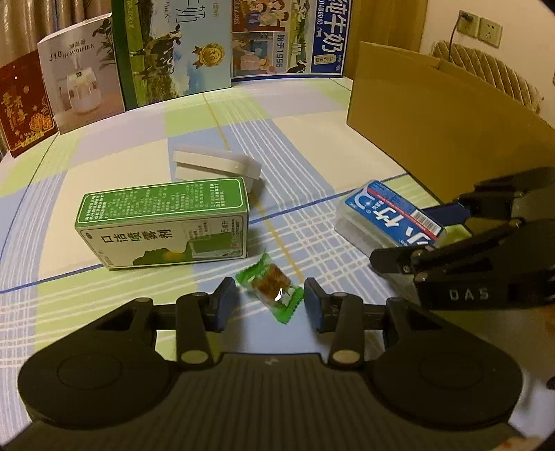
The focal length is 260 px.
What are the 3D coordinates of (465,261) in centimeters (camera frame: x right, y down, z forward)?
(9.1, 1.9, 9.5)

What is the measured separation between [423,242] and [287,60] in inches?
18.72

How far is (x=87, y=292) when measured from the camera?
15.4 cm

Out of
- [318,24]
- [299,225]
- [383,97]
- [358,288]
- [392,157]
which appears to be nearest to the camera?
[358,288]

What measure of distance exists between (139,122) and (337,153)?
289 millimetres

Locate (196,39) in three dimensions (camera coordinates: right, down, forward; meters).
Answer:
(-0.125, -0.303, 0.345)

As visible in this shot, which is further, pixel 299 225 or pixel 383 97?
pixel 383 97

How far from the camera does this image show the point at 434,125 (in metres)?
0.215

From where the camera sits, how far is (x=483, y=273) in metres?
0.080

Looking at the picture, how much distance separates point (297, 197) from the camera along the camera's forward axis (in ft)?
0.773

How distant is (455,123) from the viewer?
0.624ft

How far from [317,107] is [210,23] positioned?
9.27 inches

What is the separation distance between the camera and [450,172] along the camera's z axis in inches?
8.54

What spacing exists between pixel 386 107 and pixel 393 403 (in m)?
0.309

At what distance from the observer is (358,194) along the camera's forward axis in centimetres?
19.3

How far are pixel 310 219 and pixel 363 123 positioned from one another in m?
0.188

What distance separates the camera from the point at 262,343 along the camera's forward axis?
0.473 feet

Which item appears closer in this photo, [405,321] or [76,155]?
[405,321]

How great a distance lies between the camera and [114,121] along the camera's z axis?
34.6cm

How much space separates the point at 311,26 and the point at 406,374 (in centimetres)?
58.5

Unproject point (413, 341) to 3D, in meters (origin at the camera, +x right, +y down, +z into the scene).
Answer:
(0.041, 0.035, 0.060)

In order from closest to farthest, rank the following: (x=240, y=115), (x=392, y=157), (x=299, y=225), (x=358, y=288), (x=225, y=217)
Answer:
(x=225, y=217) → (x=358, y=288) → (x=299, y=225) → (x=392, y=157) → (x=240, y=115)

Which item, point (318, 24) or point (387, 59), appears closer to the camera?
point (387, 59)
